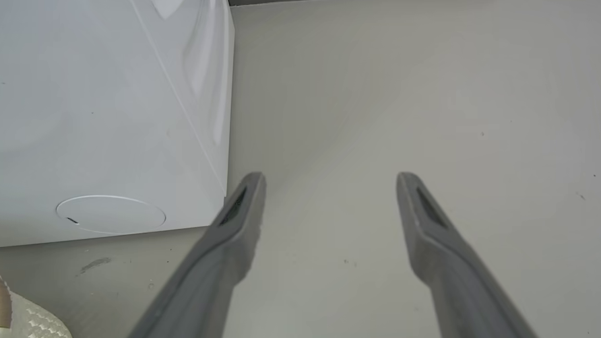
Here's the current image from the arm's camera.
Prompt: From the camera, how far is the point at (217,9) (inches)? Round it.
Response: 23

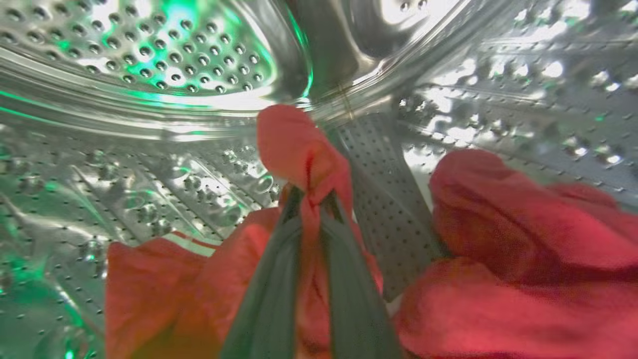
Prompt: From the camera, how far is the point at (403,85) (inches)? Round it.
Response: 11

